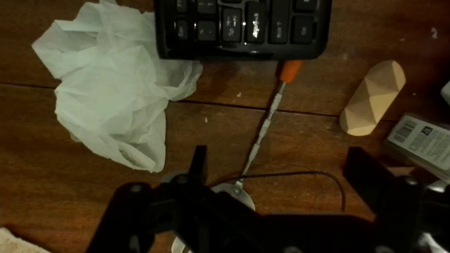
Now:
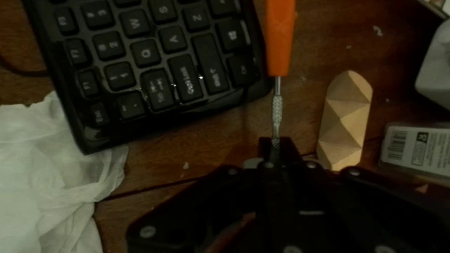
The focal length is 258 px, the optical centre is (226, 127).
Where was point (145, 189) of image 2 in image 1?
[204, 102]
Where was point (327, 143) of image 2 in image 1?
[351, 112]
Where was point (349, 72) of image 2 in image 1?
[393, 62]
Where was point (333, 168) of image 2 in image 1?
[348, 132]
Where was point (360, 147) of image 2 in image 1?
[375, 123]
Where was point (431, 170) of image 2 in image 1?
[420, 155]
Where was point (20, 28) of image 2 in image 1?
out of view
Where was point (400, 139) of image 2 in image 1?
[409, 127]
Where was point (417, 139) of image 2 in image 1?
[422, 131]
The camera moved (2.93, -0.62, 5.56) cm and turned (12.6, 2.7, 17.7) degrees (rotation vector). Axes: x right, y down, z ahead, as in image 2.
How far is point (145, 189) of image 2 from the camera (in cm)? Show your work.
Match in image 1: (204, 102)
Lens distortion: small
With the camera's turn undone = (204, 102) rotated by (-12.6, -2.7, -17.7) degrees = (194, 168)
Shift in x = 194 - 145 = 49 px
Pixels from centre = 194 - 226 = -32 px
Depth = (focal length * move right - pixels from centre * move ahead) / shift = (258 * 2.93 - (-32) * 5.56) / 49 = (755.94 - (-177.92)) / 49 = 933.86 / 49 = 19.1 cm
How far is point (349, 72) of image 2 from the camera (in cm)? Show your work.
Match in image 1: (393, 62)
Lens distortion: small
With the camera's turn undone = (393, 62) rotated by (-12.6, -2.7, -17.7) degrees = (352, 78)
Shift in y = 78 - 72 = 6 px, too small to triangulate
Depth ≈ 19.1 cm
